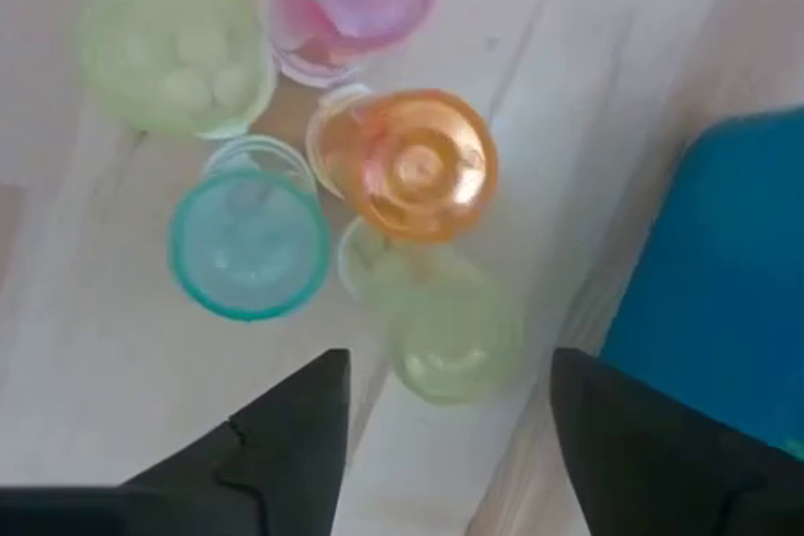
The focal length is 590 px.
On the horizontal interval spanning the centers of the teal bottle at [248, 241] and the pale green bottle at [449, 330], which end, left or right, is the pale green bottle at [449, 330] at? right
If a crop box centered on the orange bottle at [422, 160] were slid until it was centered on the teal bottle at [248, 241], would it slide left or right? left
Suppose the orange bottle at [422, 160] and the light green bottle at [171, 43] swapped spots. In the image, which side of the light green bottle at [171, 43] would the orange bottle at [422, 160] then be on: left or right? left
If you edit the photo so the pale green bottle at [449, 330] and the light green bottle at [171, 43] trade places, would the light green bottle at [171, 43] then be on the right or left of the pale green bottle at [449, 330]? right
